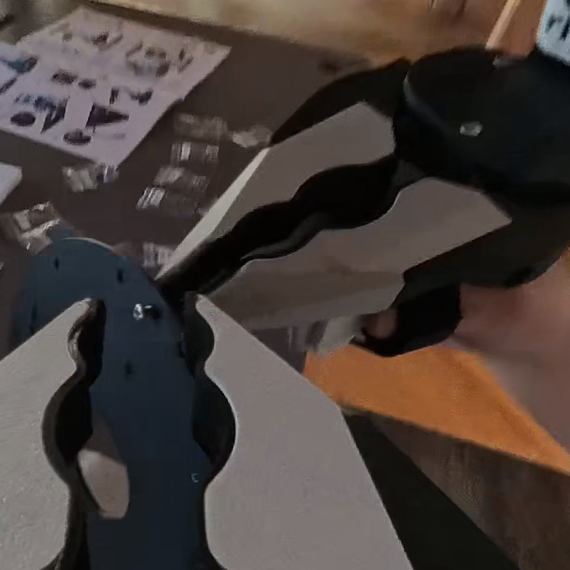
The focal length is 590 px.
### Give me the range from the camera to the printed sheet @ (77, 87). In centimeters, please. Use a full sentence.
The printed sheet @ (77, 87) is at a depth of 80.7 cm.

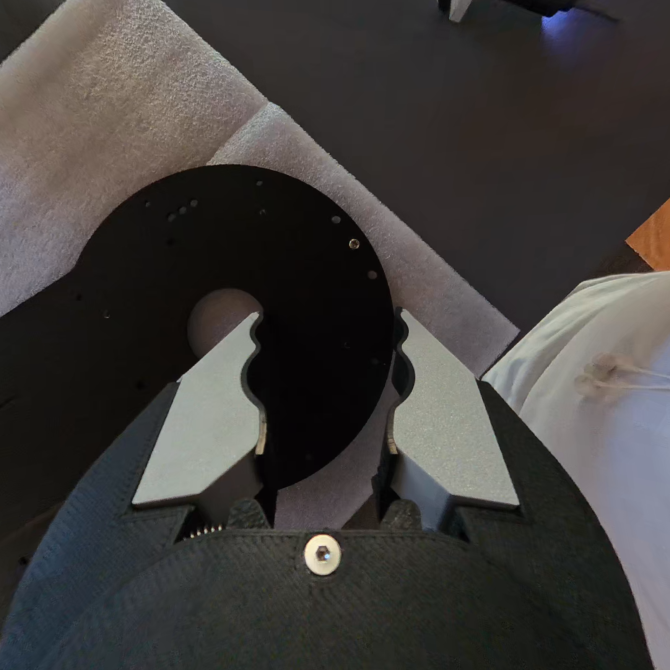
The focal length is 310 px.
### Give me the range from the camera to the black flat plate @ (283, 251). In centimeters, please. Use a full sentence.
The black flat plate @ (283, 251) is at a depth of 14.9 cm.

